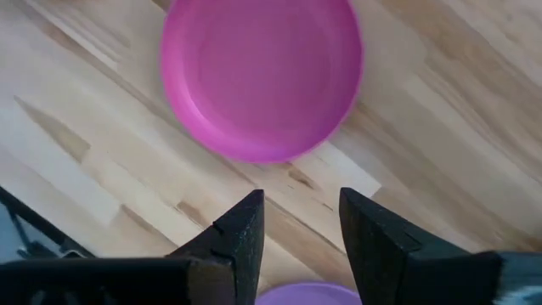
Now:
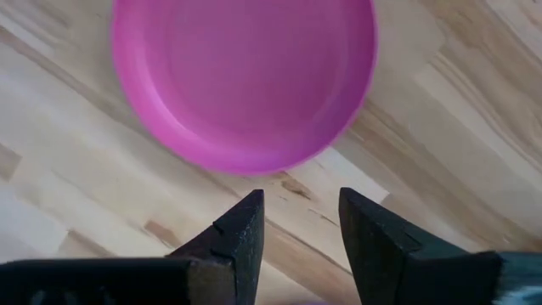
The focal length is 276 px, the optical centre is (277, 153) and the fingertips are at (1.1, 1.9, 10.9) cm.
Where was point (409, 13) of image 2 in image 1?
[396, 31]
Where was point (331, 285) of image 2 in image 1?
[331, 267]
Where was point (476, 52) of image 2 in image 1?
[457, 63]
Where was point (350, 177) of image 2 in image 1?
[347, 170]
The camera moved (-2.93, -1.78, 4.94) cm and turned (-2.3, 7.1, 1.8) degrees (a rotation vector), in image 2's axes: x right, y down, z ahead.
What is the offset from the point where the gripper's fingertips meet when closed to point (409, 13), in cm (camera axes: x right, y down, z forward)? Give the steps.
In image 1: (396, 31)
Lens distortion: small
Corrected for the turn = (396, 31) rotated by (2.3, -7.1, -1.8) degrees = (355, 20)
Disparity in x = 355 - 409 = -54 px
Pixels from centre = 355 - 277 = 78 px
Depth = (focal length * move right - pixels from centre * move ahead) / disparity = (276 * (-2.93) - 78 * 4.94) / (-54) = (-808.68 - 385.32) / (-54) = -1194 / (-54) = 22.1 cm
Right of the camera: about 10.7 cm
Down from the camera: about -11.4 cm
From the fingertips = (right, down, depth) - fingertips = (10.7, -11.4, 22.1) - (1.1, 1.9, 10.9) = (9.6, -13.3, 11.2) cm
Between the fingers? no
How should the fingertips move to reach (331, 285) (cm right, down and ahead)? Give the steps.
In image 1: (331, 267)
Lens distortion: small
Corrected for the turn = (331, 267) rotated by (2.3, -7.1, -1.8) degrees = (299, 251)
Disparity in y = 251 - 285 = -34 px
Pixels from centre = 251 - 153 = 98 px
Depth = (focal length * move down - pixels from centre * move ahead) / disparity = (276 * (-1.78) - 98 * 4.94) / (-34) = (-491.28 - 484.12) / (-34) = -975.4 / (-34) = 28.7 cm
Right of the camera: about 5.7 cm
Down from the camera: about 13.9 cm
From the fingertips = (right, down, depth) - fingertips = (5.7, 13.9, 28.7) - (1.1, 1.9, 10.9) = (4.6, 12.0, 17.8) cm
Between the fingers? no
